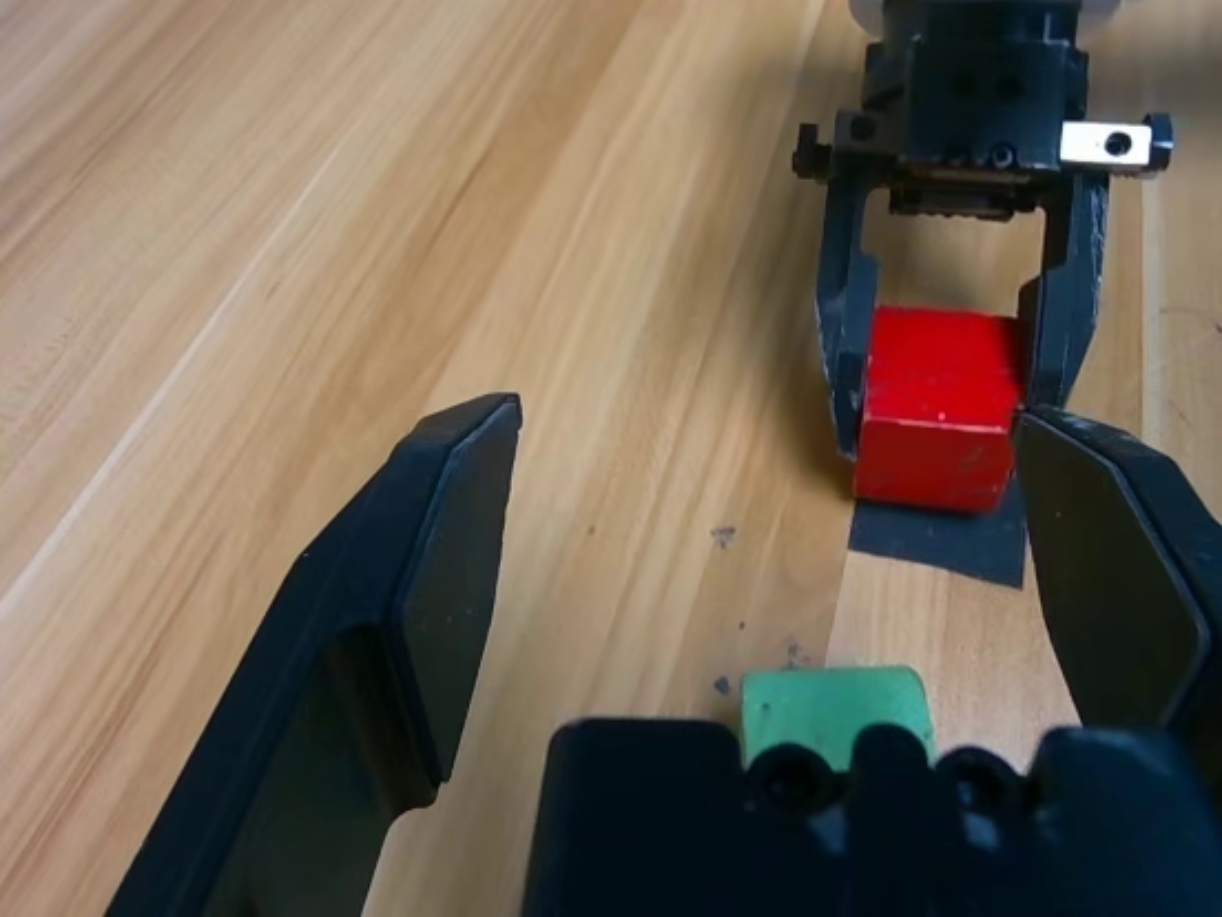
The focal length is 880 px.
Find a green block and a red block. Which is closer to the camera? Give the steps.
Green block: pixel (813, 707), depth ≈ 18.5 cm
Red block: pixel (941, 373), depth ≈ 22.6 cm
Depths: 18.5 < 22.6
Closer to the camera: green block
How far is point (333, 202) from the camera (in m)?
0.33
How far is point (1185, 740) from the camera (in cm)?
8.0
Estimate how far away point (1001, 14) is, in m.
0.21
